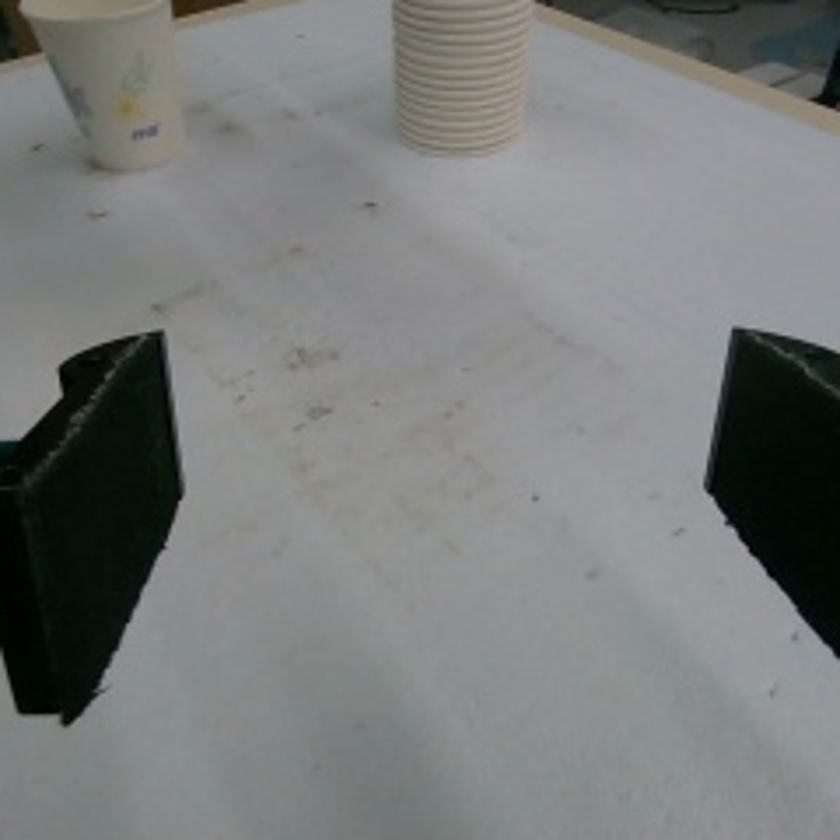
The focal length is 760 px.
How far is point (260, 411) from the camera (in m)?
0.28
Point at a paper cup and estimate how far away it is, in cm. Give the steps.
Pixel: (103, 36)
Opposite edges: (60, 88), (175, 73)
Size in the image = √((175 − 60)² + (88 − 73)²) = 116 px
Physical size ≈ 5.8 cm
Distance from the camera = focal length × physical size ÷ size in the image = 760 × 5.8 ÷ 116 = 38.0 cm
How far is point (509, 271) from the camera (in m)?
0.33
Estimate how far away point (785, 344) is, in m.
0.10
